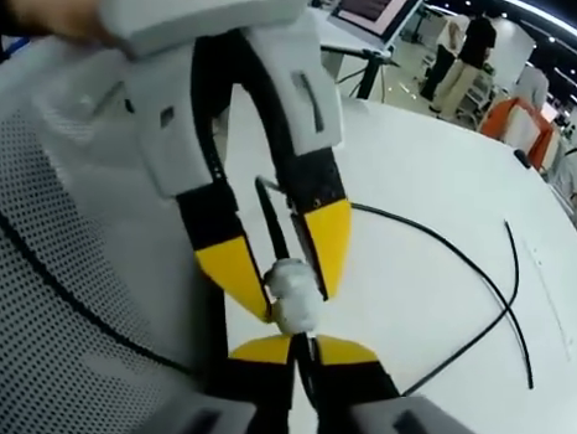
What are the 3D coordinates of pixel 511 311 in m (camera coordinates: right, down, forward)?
(0.334, 0.144, 0.266)

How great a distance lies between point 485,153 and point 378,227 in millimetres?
601

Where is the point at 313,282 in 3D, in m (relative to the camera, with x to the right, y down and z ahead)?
(0.011, 0.028, 0.111)

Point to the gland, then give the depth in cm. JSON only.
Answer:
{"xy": [291, 288], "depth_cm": 10.5}

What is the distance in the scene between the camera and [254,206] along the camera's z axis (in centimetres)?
31.2

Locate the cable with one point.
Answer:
(305, 365)

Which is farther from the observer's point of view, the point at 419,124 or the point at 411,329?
the point at 419,124

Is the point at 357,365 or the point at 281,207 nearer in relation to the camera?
the point at 357,365

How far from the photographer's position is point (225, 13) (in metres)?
0.071

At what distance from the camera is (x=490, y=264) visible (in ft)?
1.057

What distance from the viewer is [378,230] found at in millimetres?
325

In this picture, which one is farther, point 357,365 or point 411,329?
point 411,329

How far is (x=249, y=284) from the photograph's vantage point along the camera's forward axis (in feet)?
0.347

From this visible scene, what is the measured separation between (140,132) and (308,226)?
0.079 m

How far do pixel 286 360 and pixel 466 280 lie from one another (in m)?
0.326

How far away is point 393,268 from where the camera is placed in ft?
0.949

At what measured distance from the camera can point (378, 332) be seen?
23.5 cm

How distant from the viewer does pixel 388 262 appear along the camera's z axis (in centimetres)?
29.3

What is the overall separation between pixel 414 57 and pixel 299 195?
17.229ft
